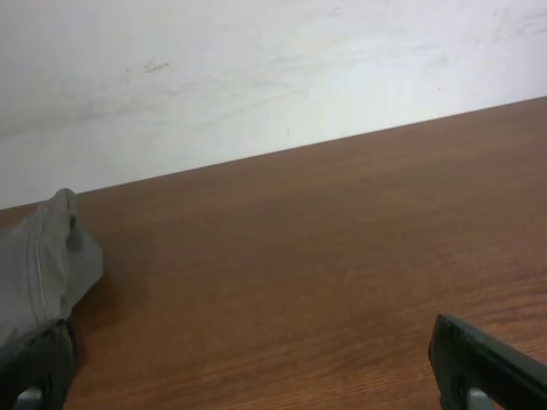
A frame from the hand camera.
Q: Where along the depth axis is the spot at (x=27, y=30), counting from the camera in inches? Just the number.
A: 18.7
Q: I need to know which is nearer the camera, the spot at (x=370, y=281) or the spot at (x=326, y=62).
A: spot at (x=370, y=281)
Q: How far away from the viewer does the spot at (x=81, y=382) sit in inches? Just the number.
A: 11.2
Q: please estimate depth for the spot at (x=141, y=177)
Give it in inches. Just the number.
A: 23.8
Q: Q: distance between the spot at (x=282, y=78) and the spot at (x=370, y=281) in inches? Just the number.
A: 14.1
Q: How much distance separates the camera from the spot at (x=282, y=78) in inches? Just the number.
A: 22.5
